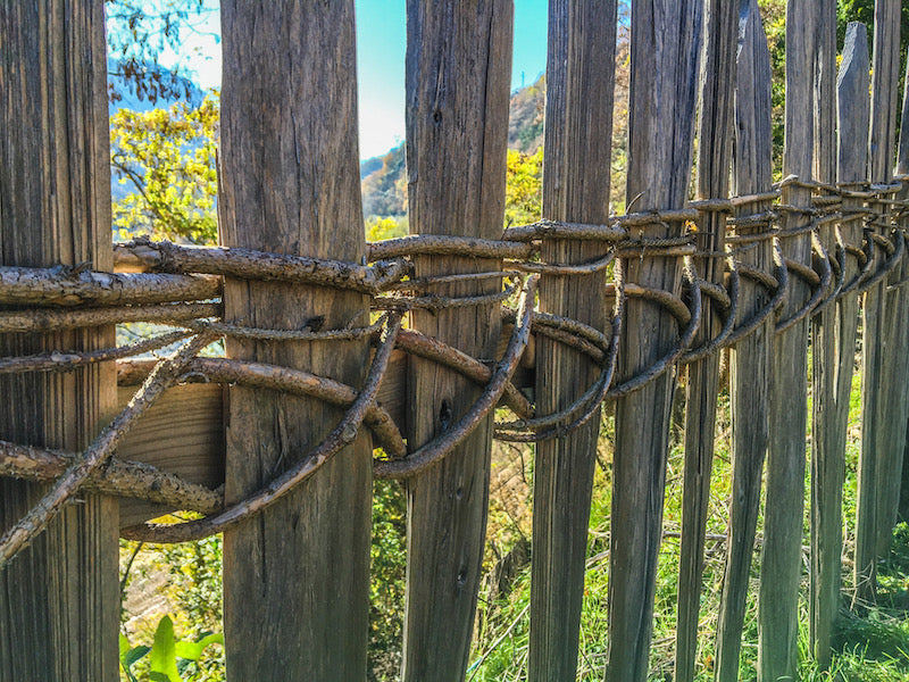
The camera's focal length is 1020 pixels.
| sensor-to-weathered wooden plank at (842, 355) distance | 6.4 ft |
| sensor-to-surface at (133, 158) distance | 8.7 ft |
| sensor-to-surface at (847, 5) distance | 9.4 ft |
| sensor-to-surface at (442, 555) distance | 4.2 ft |
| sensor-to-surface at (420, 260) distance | 4.1 ft |
